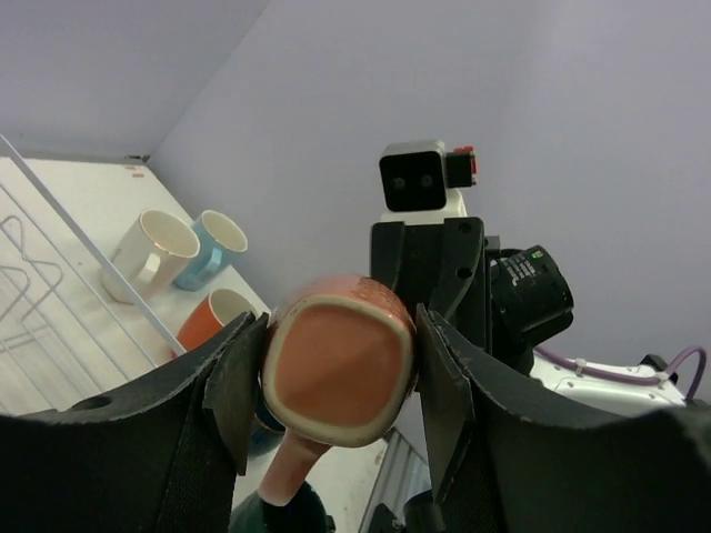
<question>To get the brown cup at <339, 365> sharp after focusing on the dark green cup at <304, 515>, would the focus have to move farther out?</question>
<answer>no</answer>
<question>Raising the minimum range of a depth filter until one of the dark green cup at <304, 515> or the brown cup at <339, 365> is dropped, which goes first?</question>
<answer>the brown cup</answer>
